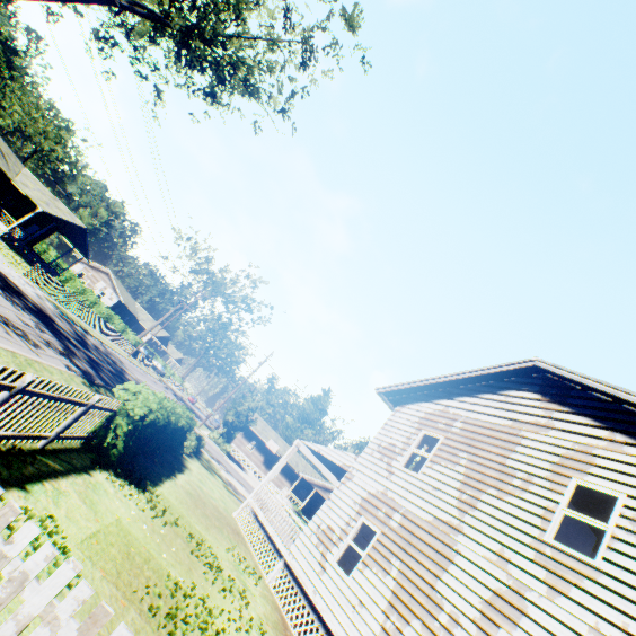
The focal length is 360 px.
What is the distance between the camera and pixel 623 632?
6.02 metres

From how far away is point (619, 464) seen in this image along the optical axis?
7.94 m

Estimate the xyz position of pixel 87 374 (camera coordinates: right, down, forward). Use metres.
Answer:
(-10.13, 2.50, 15.93)

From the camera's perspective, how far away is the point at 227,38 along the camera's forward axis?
18.7m

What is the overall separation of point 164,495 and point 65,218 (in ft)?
124

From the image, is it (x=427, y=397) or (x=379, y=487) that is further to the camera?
(x=427, y=397)

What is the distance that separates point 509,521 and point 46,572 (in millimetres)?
8935

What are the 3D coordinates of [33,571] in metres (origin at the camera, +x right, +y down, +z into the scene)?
(-1.92, 1.71, 2.47)

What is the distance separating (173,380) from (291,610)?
68.1 metres

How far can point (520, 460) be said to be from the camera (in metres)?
9.52

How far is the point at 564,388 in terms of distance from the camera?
33.9 feet

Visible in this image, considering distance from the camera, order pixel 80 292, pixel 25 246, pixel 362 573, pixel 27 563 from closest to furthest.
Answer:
pixel 27 563, pixel 362 573, pixel 25 246, pixel 80 292

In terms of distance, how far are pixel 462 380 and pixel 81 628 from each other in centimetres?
1268

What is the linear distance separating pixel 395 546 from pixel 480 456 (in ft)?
11.4

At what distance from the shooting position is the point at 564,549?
7.40 m

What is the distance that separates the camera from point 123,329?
4866cm

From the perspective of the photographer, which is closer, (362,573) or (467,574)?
(467,574)

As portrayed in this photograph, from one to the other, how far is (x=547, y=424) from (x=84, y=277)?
2733 inches

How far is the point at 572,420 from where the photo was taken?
31.0ft

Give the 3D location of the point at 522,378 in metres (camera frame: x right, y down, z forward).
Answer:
(6.60, 1.94, 11.66)

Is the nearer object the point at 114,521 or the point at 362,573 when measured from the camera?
the point at 114,521

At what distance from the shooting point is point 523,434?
1005cm

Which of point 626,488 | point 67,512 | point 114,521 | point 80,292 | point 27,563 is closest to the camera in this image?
point 27,563
